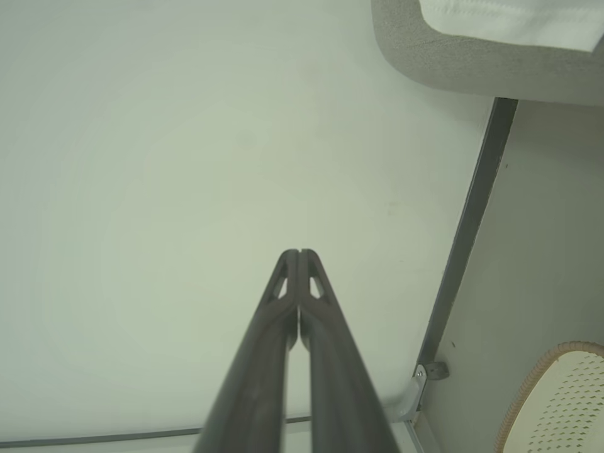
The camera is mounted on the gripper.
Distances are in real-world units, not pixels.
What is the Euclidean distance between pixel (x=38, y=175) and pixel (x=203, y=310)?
roughly 30.1 centimeters

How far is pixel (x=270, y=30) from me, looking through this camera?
roughly 36.1 centimeters

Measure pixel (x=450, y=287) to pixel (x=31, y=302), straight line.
roughly 71.9 centimeters

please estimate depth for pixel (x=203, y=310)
roughly 52.7 centimeters

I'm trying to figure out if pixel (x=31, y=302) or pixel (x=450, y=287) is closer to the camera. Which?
pixel (x=31, y=302)

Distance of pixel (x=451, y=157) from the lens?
roughly 48.4 centimeters

